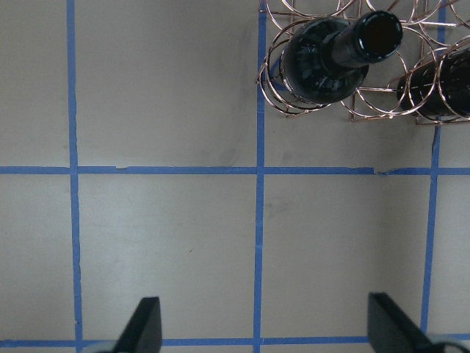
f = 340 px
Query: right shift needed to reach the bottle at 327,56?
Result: Yes
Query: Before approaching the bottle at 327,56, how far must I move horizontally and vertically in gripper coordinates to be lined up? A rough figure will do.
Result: 2 in right and 5 in up.
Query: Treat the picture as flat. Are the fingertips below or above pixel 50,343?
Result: Above.
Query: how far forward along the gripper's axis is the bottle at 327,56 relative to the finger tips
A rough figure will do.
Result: 4 in forward.
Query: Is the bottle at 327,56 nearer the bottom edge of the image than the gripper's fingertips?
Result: No.
